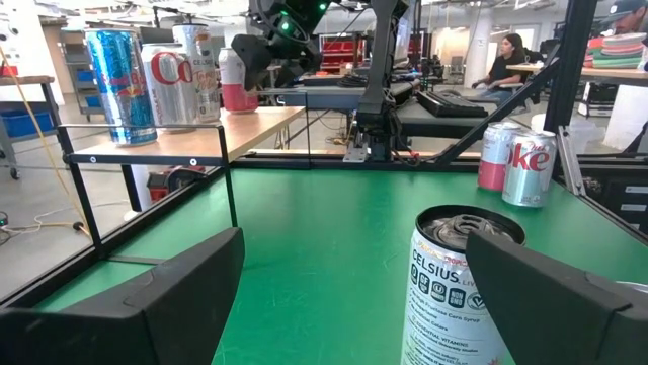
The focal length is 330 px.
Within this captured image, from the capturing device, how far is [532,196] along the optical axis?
53.4 centimetres

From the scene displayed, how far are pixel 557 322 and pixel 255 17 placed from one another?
0.60 meters

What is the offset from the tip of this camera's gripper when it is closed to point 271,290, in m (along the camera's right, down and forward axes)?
(-0.072, 0.099, 0.259)

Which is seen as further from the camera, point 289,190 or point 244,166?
point 244,166

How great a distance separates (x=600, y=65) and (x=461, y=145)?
69.05 inches

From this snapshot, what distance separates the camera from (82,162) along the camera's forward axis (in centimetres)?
37.7

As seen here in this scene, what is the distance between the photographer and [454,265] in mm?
154

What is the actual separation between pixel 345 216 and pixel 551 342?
0.46 meters

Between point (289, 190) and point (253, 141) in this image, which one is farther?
point (289, 190)

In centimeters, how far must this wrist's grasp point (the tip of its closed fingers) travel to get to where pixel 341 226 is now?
39.3

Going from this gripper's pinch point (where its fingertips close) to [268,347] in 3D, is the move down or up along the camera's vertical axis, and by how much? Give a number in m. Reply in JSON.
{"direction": "down", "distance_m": 0.127}

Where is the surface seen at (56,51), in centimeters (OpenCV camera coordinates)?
(-388.2, -191.8, 465.0)

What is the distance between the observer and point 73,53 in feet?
15.40

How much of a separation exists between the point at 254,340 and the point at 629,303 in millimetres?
297

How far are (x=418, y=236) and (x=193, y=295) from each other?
12.4 cm

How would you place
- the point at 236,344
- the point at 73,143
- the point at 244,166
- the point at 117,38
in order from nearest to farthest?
the point at 236,344
the point at 117,38
the point at 73,143
the point at 244,166

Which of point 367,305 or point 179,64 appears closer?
point 367,305

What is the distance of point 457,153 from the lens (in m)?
0.70

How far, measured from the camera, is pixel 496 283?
91 mm

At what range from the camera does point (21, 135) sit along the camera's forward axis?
3848 millimetres

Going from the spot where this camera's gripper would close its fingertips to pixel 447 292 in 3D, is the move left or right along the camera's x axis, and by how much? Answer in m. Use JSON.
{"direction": "right", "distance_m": 0.048}

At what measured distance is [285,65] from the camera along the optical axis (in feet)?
2.03

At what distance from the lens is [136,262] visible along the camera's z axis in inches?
16.64

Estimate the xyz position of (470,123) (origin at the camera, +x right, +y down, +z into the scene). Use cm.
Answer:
(38.4, -16.6, 87.5)

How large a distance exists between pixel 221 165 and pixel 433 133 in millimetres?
684

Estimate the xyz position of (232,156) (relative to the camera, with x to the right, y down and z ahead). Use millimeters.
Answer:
(-106, -32, 370)

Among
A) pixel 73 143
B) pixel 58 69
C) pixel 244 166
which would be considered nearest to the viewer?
pixel 73 143
